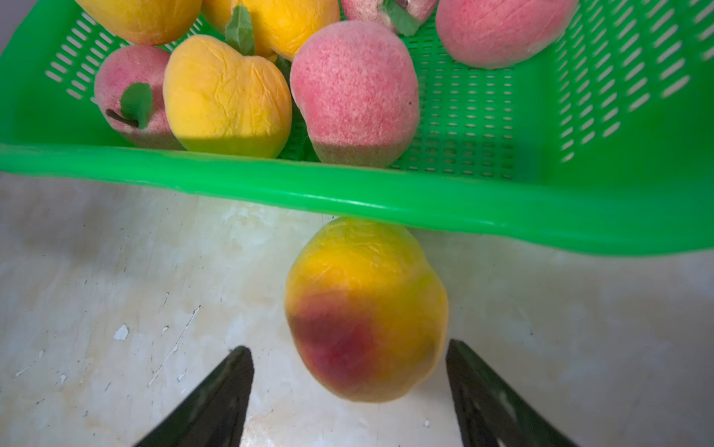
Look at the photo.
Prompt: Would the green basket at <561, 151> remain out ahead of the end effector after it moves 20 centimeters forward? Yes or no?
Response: No.

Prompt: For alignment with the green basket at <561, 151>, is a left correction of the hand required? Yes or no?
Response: No.

